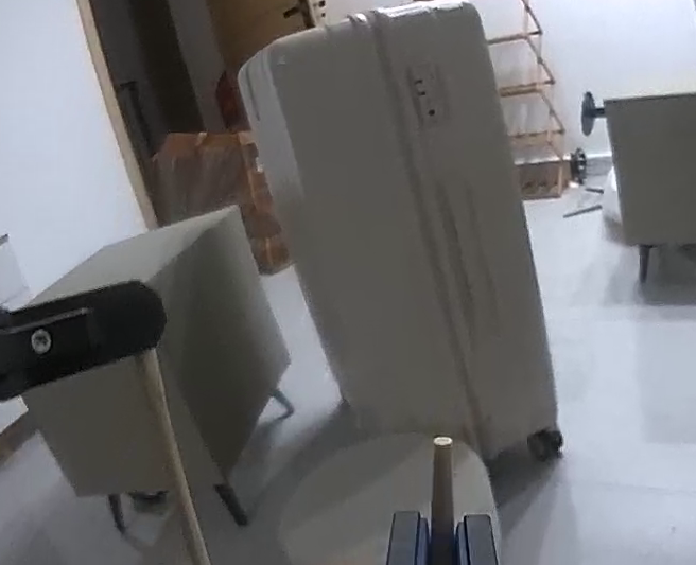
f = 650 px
spatial distance the surface at x=472, y=328 to the surface at x=662, y=118: 800 mm.
point-to-point distance the surface at x=187, y=265–the surface at x=28, y=112: 1537 mm.
estimated depth of the surface at x=180, y=314: 1035 mm.
the surface at x=662, y=118 observed depth: 1316 mm.
nearer of the surface at x=472, y=328 and the surface at x=56, y=337: The surface at x=56, y=337.
the surface at x=630, y=58 range from camera: 2320 mm.
front-most of the surface at x=187, y=265, the surface at x=28, y=112: The surface at x=187, y=265.
point-to-point distance the surface at x=180, y=314–the surface at x=56, y=337: 921 mm.
